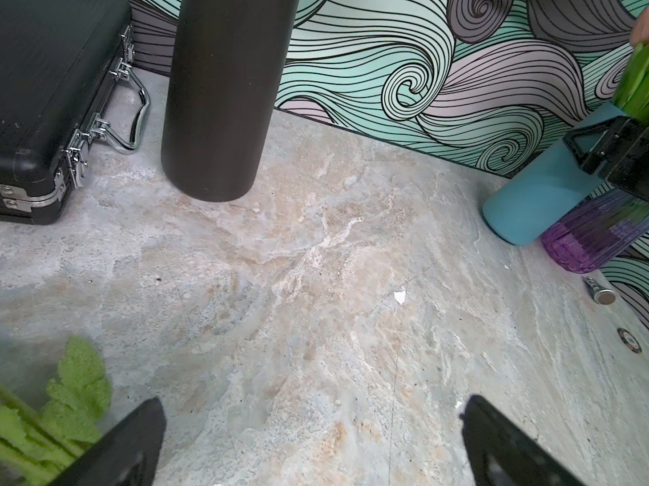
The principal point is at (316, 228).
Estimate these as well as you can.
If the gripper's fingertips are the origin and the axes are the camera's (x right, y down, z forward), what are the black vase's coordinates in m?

[-0.050, -0.201, 0.108]

